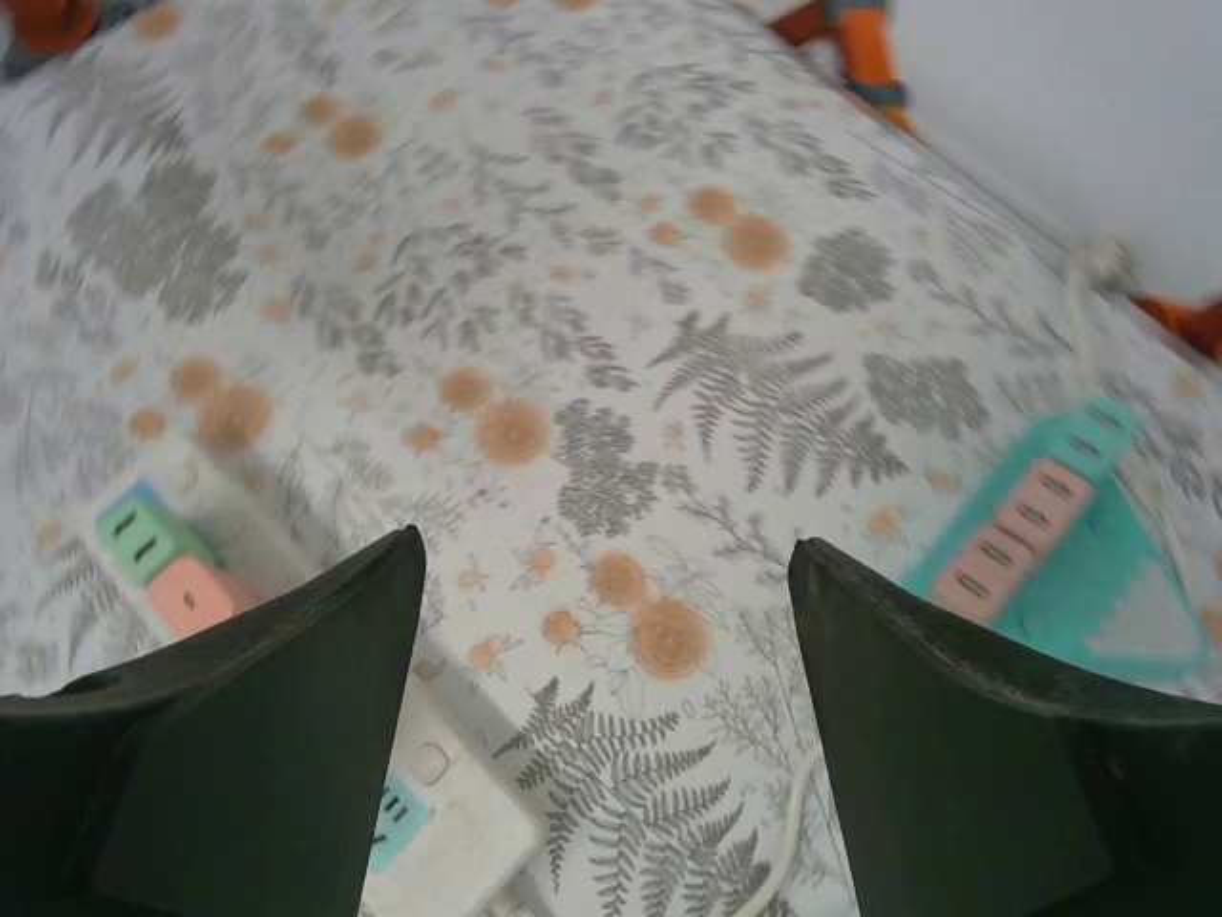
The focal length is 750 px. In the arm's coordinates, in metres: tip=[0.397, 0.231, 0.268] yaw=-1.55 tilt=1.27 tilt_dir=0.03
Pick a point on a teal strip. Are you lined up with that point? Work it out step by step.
Teal strip: pixel (1070, 602)
Spot straight below the gripper: (636, 687)
Error right in the picture: about 0.202 m
Error up in the picture: about 0.032 m
Picture right, in the arm's axes = (cos(yaw), sin(yaw)) = (cos(-1.55), sin(-1.55)) = (0.021, -1.000)
Picture up, in the arm's axes = (-sin(yaw), cos(yaw)) = (1.000, 0.021)
Move = error right * picture right + error up * picture up = 0.202 * (0.021, -1.000) + 0.032 * (1.000, 0.021) = (0.036, -0.201) m
New position = tip + move = (0.397, 0.231) + (0.036, -0.201) = (0.433, 0.030) m
Length of the move = sqrt(0.036^2 + (-0.201)^2) = 0.204 m
Lined up (within 0.02 m)? 0.204 >= 0.02, so no
